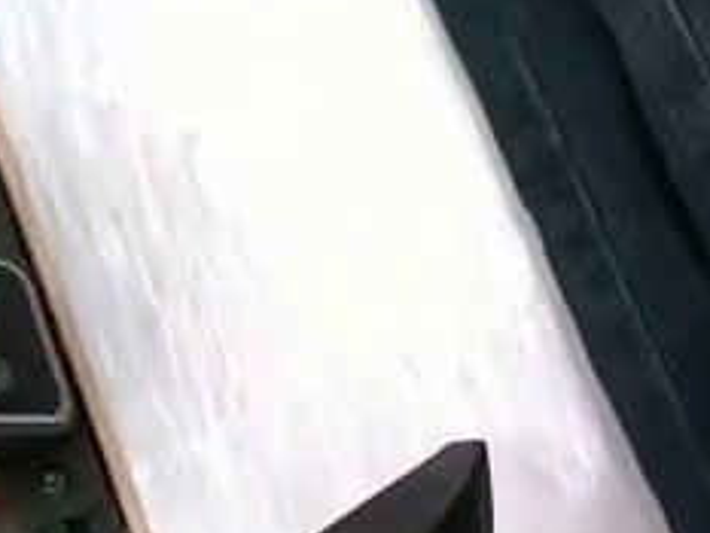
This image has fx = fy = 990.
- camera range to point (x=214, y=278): 26.2 cm
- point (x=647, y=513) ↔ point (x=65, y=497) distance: 14.0 cm
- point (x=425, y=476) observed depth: 9.4 cm
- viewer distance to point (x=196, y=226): 26.6 cm
